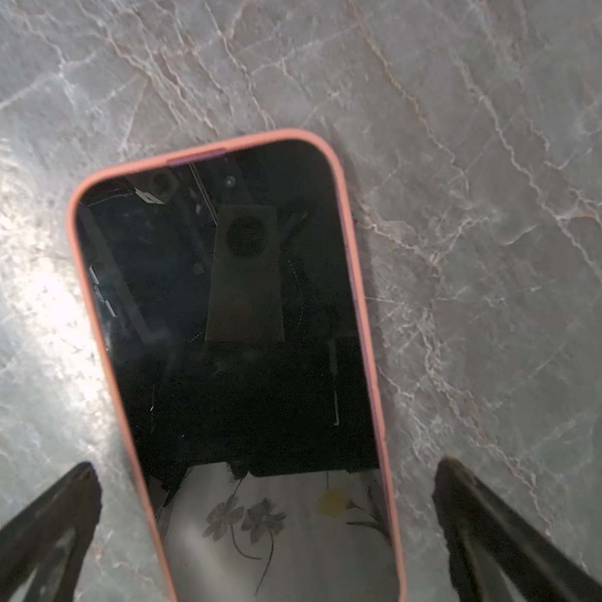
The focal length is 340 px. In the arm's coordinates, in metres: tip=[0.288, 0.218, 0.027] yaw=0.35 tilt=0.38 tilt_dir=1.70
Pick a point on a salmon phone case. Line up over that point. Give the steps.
Salmon phone case: pixel (207, 151)
Spot straight below the gripper: (258, 454)
Error right in the picture ≈ -0.014 m
Error up in the picture ≈ 0.085 m
Picture right, in the arm's axes = (cos(yaw), sin(yaw)) = (cos(0.35), sin(0.35)) = (0.939, 0.343)
Picture up, in the arm's axes = (-sin(yaw), cos(yaw)) = (-0.343, 0.939)
Move = error right × picture right + error up × picture up = -0.014 × (0.939, 0.343) + 0.085 × (-0.343, 0.939) = (-0.042, 0.075) m
New position = tip + move = (0.288, 0.218) + (-0.042, 0.075) = (0.246, 0.293) m
Length of the move = √((-0.042)² + 0.075²) = 0.086 m
Already lined up (within 0.02 m)? 0.086 ≥ 0.02, so no
